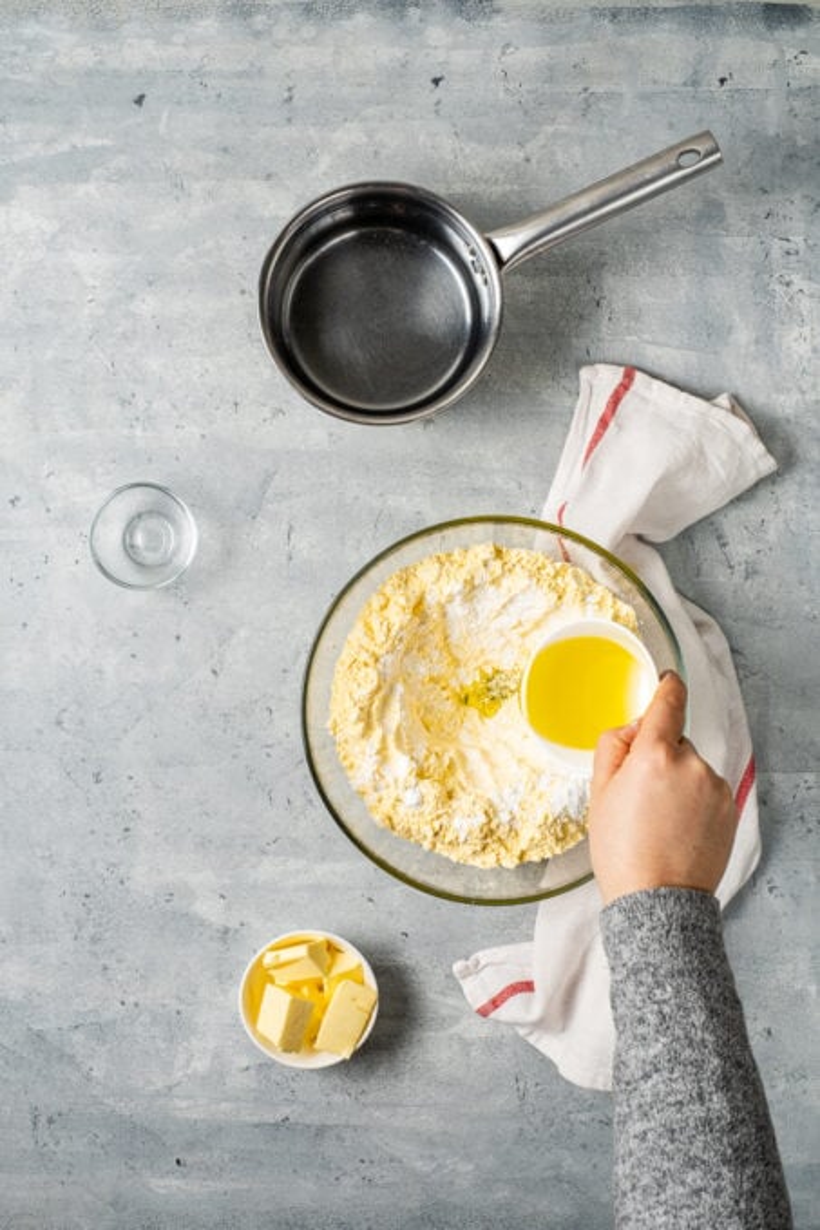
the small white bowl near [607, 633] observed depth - 41.2 inches
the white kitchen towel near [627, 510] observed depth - 43.5 inches
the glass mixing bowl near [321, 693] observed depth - 43.0 inches
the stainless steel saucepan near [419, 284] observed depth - 44.2 inches
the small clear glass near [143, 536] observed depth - 45.1 inches
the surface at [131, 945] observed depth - 44.7 inches
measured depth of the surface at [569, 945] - 43.8 inches
